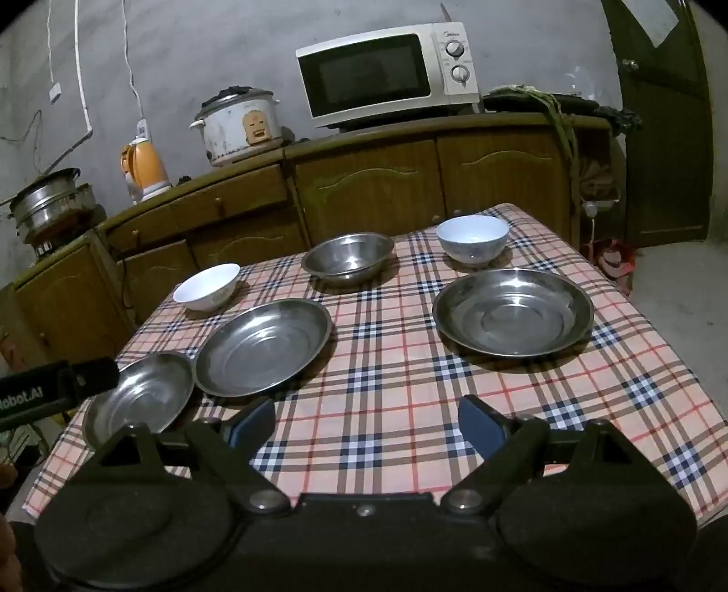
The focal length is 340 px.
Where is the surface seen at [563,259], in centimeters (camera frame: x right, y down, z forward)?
(34.3, -10.3, 50.8)

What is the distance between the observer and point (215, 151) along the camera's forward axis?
92.4 cm

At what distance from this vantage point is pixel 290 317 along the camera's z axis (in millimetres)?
524

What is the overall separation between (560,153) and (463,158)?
0.913 ft

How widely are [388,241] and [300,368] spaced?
1.046ft

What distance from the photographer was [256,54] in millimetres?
1002

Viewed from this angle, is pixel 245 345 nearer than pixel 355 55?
Yes

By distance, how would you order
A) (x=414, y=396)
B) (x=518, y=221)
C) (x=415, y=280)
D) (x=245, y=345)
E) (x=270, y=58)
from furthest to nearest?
(x=270, y=58) > (x=518, y=221) > (x=415, y=280) > (x=245, y=345) > (x=414, y=396)

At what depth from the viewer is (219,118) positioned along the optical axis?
0.854 metres

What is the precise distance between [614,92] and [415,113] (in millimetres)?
1044

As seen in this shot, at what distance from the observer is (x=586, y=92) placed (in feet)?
2.591

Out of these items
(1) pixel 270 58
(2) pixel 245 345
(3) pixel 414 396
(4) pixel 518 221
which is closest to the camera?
(3) pixel 414 396

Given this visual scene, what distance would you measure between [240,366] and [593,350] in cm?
47.0

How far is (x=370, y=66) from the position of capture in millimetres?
713

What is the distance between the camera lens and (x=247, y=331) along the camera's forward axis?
0.524m

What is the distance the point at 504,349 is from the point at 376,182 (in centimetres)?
60.2

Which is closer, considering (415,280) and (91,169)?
(415,280)

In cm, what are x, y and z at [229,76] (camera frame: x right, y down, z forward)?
(-56.3, -100.1, 105.1)

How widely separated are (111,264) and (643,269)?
2.257m

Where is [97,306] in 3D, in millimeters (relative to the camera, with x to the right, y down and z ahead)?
(-1012, -49, 986)

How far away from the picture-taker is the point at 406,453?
0.294 meters

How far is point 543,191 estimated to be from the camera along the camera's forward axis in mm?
783

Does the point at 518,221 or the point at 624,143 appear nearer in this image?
the point at 518,221
